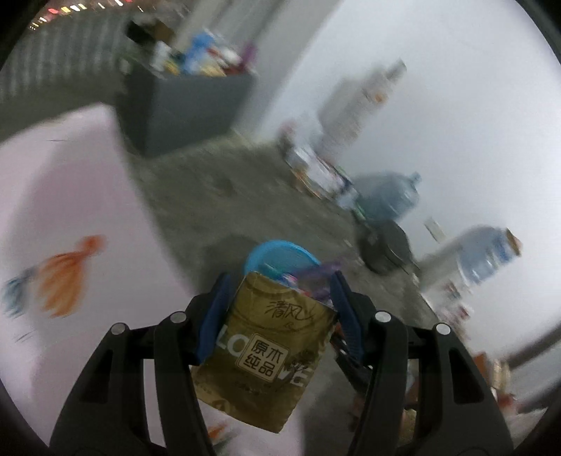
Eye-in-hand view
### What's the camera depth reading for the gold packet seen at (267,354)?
3.0 in

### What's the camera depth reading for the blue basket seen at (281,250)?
25.3 in

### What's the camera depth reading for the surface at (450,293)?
43.6 in

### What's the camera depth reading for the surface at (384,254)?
39.7 in

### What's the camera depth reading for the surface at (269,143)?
53.4 in

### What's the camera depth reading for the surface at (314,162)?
49.2 in

